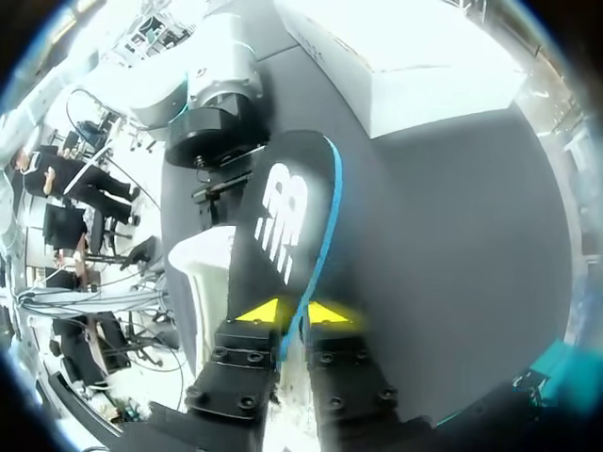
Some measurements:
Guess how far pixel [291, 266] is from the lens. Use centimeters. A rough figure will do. 11
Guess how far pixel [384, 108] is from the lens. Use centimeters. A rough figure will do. 15
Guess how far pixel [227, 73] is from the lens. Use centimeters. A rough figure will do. 16
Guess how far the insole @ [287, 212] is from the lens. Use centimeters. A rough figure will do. 11
